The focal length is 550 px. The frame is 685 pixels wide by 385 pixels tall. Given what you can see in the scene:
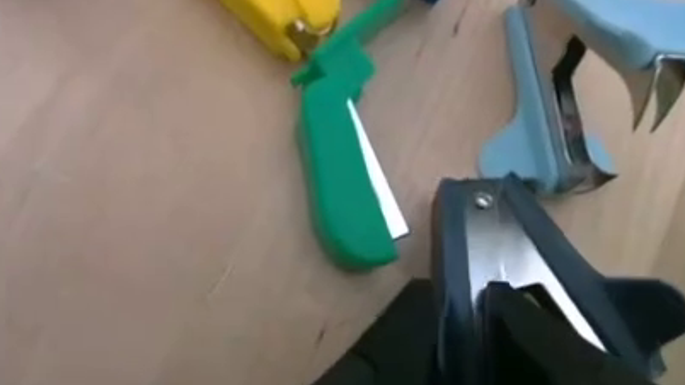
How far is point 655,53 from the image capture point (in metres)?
0.09

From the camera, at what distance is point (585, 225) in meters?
0.13

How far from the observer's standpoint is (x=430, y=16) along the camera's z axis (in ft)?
0.45

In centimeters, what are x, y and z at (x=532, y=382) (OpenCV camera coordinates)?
(2.5, 2.5, 7.0)

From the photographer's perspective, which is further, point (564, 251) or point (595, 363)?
point (564, 251)

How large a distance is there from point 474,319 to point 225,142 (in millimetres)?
64

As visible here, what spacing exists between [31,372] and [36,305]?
12mm

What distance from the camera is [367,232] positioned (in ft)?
0.36

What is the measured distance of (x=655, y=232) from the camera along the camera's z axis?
13.4 cm

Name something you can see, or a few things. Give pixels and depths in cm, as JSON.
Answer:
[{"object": "green stapler", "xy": [346, 164], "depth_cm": 11.1}, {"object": "light-blue staple remover", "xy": [619, 21], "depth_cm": 9.8}]

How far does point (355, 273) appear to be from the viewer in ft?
0.40

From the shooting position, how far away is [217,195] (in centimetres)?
12.0

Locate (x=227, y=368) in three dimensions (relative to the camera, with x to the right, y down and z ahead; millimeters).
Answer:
(-23, 36, 114)

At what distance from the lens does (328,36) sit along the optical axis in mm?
119

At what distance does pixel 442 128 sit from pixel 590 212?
1.70 inches

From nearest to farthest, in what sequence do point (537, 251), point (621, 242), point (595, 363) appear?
point (595, 363)
point (537, 251)
point (621, 242)

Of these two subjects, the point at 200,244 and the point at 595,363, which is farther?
the point at 200,244
